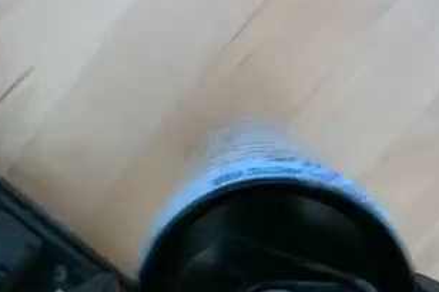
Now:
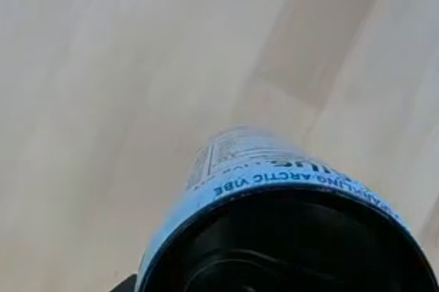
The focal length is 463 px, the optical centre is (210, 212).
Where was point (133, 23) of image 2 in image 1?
out of view
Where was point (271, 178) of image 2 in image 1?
moved
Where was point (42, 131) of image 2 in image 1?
out of view
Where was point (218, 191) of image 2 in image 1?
moved
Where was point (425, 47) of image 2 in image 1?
out of view
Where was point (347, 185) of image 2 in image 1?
moved
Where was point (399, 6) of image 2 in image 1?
out of view
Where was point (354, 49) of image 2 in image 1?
out of view
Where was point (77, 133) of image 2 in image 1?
out of view
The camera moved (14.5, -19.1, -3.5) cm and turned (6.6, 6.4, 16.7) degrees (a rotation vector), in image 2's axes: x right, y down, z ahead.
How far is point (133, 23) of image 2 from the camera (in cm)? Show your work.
Match in image 1: out of view, so can't triangulate
Depth by eye ≈ 24.8 cm
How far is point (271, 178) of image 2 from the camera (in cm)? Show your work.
Match in image 1: it moved, so can't triangulate
Depth by eye ≈ 8.4 cm
